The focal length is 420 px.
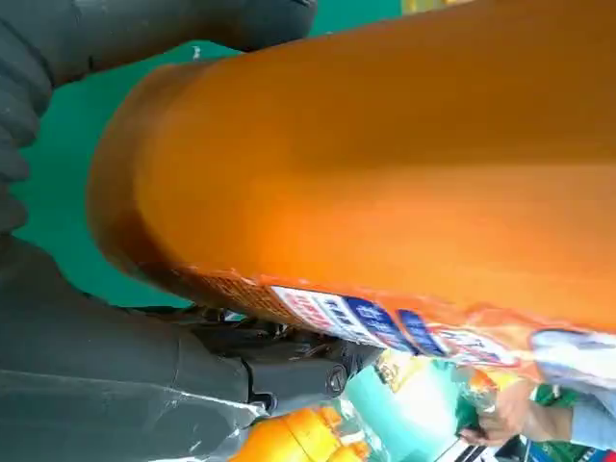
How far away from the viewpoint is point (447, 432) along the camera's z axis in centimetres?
69.6

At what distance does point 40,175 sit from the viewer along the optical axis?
19.6 cm

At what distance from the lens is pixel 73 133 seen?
19.5 centimetres

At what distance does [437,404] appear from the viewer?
0.608 m

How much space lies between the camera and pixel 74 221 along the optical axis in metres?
0.214

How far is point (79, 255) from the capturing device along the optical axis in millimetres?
224
